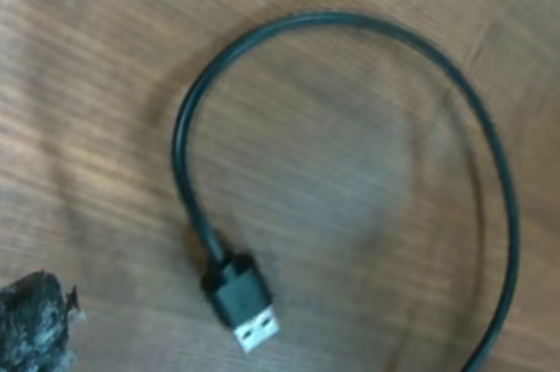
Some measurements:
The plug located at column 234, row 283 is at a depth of 6 inches.
